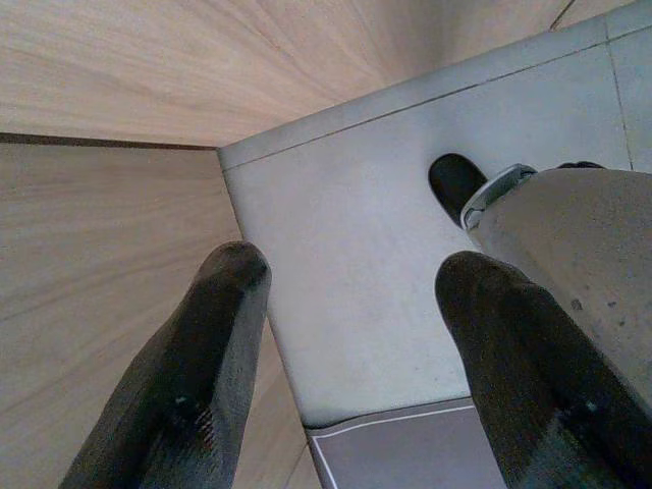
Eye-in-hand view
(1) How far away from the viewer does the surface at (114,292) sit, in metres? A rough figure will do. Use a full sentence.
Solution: In this image, the depth of the surface at (114,292) is roughly 0.42m.
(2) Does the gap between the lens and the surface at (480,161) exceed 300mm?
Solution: yes
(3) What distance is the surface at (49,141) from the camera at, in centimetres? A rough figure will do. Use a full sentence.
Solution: From where the picture was taken, the surface at (49,141) is about 38cm away.
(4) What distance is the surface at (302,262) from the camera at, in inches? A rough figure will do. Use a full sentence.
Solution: In camera coordinates, the surface at (302,262) has a depth of 28in.
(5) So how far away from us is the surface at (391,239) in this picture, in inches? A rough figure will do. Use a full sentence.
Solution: Looking through the camera, the surface at (391,239) is about 26in away.
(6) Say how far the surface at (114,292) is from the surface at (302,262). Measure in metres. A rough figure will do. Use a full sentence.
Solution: The 3D distance between the surface at (114,292) and the surface at (302,262) comes to 0.34m.
